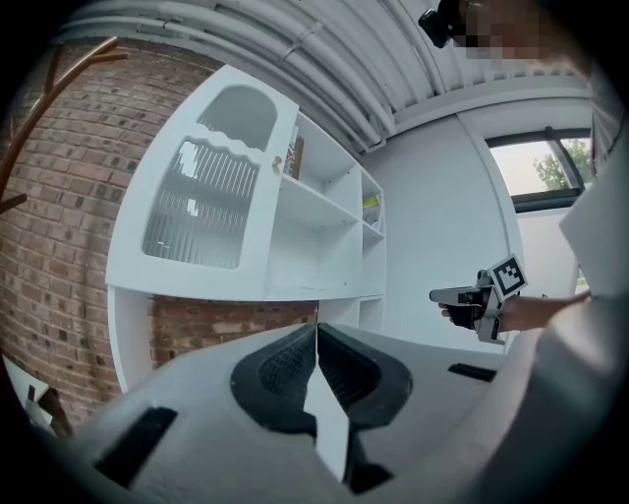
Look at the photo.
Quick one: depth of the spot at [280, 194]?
45.9 centimetres.
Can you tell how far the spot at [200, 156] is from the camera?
22.6 centimetres.
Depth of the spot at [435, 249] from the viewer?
83.9 centimetres.
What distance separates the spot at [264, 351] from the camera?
6.9 centimetres.
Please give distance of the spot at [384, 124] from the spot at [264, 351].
145.7 centimetres.
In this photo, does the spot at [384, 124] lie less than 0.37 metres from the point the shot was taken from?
No.
